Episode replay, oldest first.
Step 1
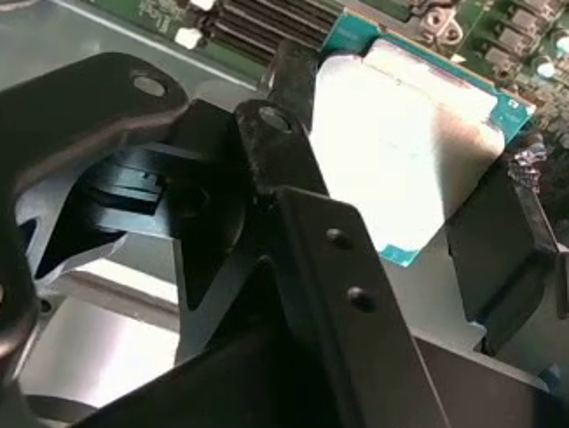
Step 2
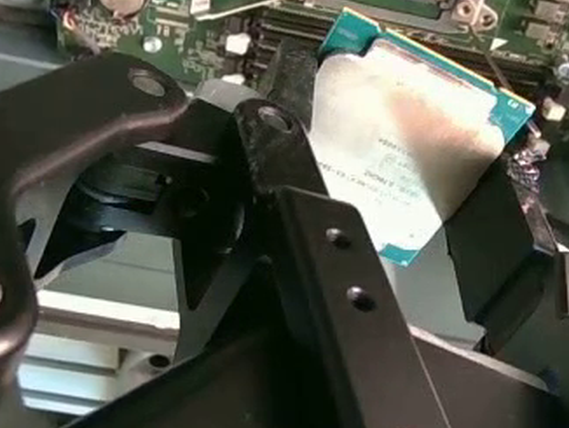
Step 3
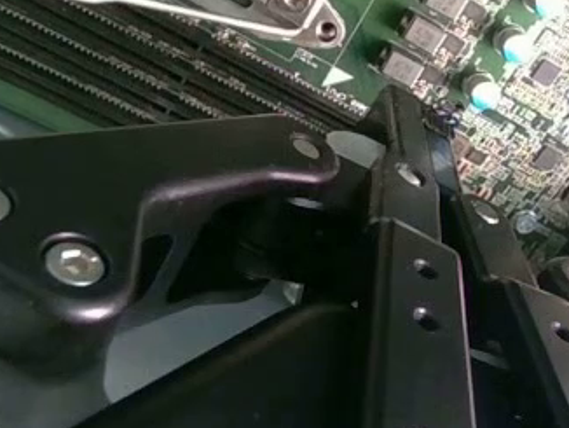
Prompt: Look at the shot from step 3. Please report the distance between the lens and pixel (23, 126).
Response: 19.6cm

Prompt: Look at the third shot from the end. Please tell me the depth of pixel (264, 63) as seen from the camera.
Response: 32.4cm

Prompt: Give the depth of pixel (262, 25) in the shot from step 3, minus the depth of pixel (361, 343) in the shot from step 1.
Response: 10.6cm

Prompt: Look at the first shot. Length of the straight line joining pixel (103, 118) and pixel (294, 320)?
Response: 3.9cm

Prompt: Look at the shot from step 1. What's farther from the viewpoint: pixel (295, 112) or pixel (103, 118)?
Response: pixel (295, 112)

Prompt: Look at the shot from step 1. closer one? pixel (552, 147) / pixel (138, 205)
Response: pixel (138, 205)

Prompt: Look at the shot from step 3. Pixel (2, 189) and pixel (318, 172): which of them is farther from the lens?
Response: pixel (318, 172)

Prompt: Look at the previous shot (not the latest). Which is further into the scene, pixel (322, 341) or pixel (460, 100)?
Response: pixel (460, 100)

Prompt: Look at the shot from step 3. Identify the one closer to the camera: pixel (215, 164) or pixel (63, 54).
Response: pixel (215, 164)

